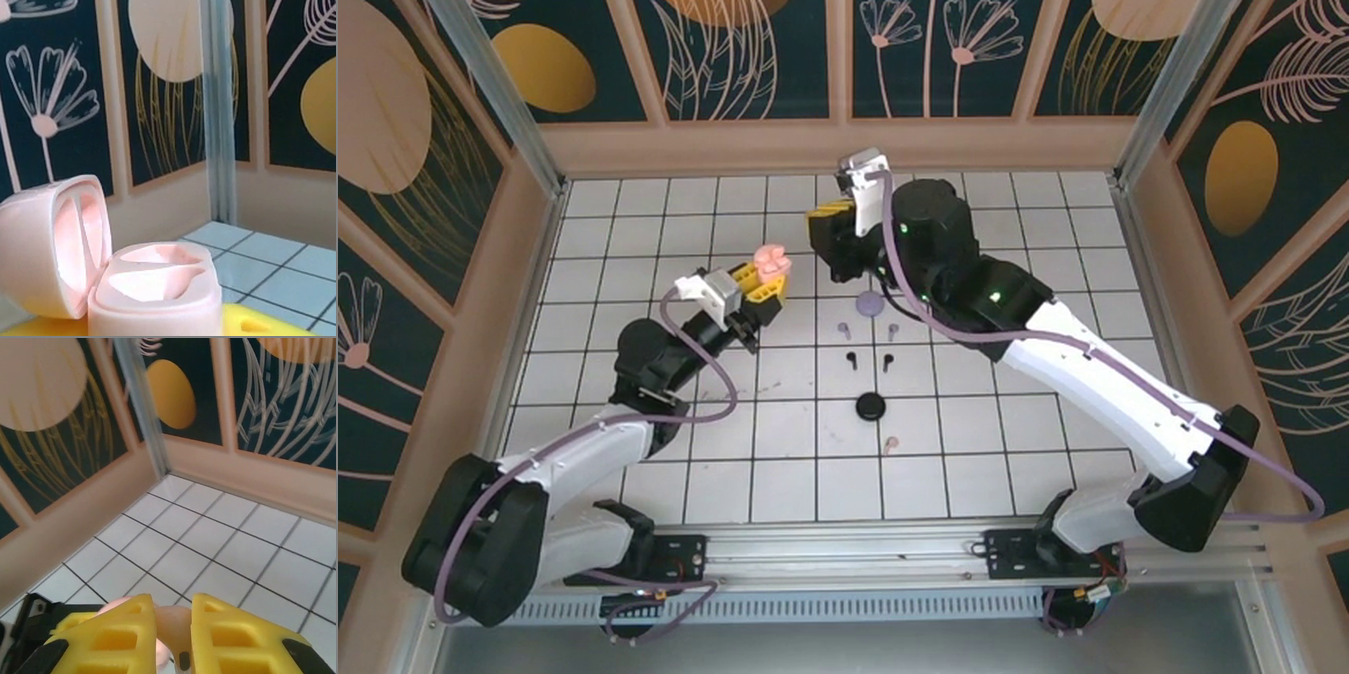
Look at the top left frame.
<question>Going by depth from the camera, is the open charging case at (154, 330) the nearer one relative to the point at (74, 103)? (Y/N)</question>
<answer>Y</answer>
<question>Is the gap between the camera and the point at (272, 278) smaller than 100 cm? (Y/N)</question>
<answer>Y</answer>
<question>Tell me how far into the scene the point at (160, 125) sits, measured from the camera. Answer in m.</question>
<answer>0.809 m</answer>
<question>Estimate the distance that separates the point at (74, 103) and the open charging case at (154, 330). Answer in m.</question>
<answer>0.628 m</answer>
